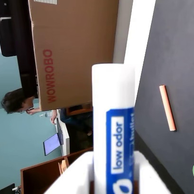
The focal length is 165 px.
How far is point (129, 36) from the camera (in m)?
0.394
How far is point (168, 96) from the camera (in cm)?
30.2
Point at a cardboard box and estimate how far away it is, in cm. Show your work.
Position in the image: (74, 27)
Edge pixels: (32, 37), (114, 37)
Span in pixels = 114 - 32 = 82 px
True span: about 22.0 cm
Depth = focal length * true span / span in pixels = 165 * 22.0 / 82 = 44.3 cm
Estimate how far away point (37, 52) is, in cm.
42.9
